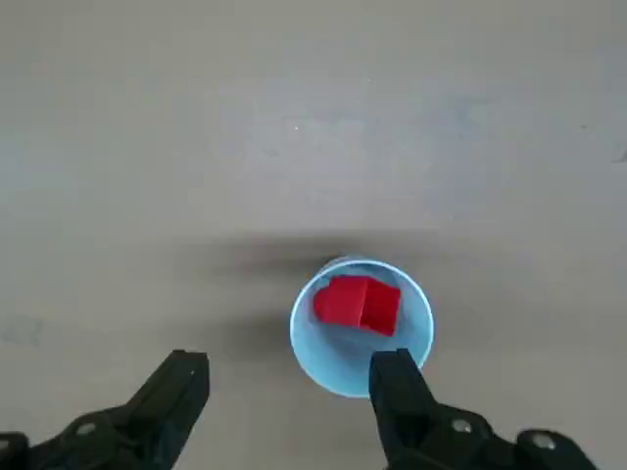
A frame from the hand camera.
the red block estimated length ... 2.2 in.
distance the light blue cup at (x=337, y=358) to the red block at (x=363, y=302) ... 1.6 in.
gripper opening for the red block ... 1.2 in.
